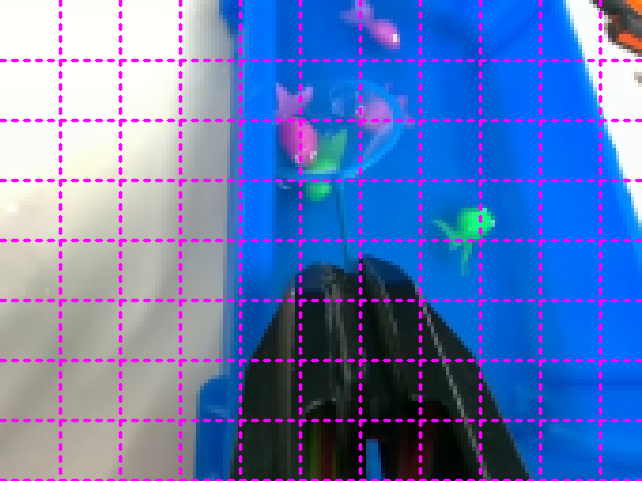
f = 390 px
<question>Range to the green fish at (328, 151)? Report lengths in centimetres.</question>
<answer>about 17.9 cm</answer>
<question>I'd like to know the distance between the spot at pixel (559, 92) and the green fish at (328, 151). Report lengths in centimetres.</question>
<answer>about 15.9 cm</answer>
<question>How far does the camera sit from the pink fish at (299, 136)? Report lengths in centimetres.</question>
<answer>about 17.8 cm</answer>
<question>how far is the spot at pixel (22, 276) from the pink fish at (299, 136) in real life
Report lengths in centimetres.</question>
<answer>about 12.9 cm</answer>
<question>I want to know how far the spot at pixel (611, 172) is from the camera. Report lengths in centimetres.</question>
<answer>about 20.6 cm</answer>
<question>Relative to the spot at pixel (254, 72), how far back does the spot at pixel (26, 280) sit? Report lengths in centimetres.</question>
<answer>about 2.5 cm</answer>
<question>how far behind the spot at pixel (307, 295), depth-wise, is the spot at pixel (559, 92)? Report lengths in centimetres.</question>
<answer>about 16.6 cm</answer>
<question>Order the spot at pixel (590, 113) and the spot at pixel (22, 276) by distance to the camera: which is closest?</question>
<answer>the spot at pixel (22, 276)</answer>
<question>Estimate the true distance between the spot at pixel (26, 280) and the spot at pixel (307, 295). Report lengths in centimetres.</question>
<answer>about 14.7 cm</answer>
